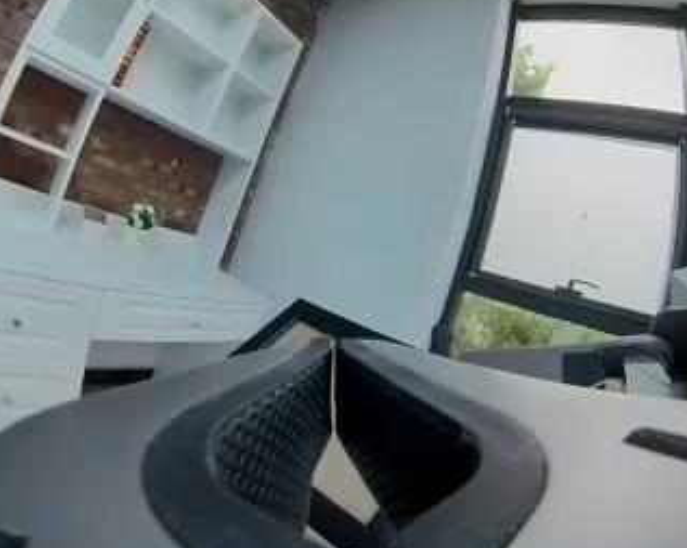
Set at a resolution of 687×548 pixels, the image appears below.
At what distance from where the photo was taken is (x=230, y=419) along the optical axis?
0.070m

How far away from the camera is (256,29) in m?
1.291

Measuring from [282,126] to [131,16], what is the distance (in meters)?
1.168

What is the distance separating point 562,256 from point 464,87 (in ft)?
2.942

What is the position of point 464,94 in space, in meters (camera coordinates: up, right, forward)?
(0.810, 0.580, 1.313)

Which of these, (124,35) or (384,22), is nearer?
(124,35)

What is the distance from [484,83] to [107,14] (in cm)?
159.0

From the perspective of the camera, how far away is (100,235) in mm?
1077

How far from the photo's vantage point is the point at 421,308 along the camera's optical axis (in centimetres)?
136.8

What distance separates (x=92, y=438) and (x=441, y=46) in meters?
1.855

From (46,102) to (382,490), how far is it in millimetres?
1530

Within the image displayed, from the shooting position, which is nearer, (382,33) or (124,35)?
(124,35)

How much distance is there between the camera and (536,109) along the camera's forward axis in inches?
53.04

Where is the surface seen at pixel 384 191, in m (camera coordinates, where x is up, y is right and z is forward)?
(0.379, 0.195, 1.484)

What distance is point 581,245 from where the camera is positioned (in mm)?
1288

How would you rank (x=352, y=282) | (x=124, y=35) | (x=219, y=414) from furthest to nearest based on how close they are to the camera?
1. (x=352, y=282)
2. (x=124, y=35)
3. (x=219, y=414)

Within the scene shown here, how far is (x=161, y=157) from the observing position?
1.350m

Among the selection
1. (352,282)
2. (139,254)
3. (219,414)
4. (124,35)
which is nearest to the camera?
(219,414)

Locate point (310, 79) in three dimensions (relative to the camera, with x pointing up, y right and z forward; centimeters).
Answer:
(120.9, -20.1, 178.8)

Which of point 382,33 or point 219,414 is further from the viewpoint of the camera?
point 382,33

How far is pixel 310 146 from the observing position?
67.97 inches

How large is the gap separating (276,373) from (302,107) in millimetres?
2011

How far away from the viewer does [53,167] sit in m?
0.966
